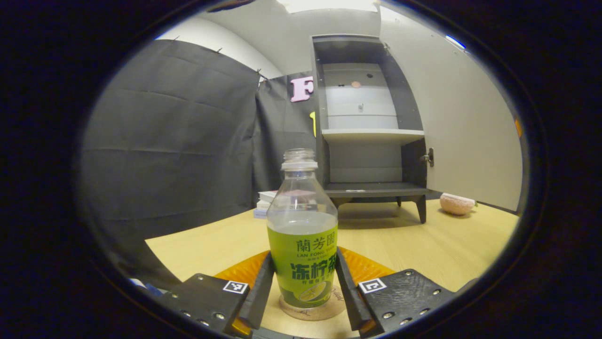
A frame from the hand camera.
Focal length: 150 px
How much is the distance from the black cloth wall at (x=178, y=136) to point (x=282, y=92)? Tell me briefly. ~104.5 centimeters
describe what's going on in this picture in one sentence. a gripper's two black jaws are around a clear plastic drink bottle with a green label, over a pale wooden table with an open, dark-framed cabinet and a black curtain behind it.
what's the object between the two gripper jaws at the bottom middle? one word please bottle
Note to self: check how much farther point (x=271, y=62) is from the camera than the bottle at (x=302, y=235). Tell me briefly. Depth difference is 214.3 centimeters.
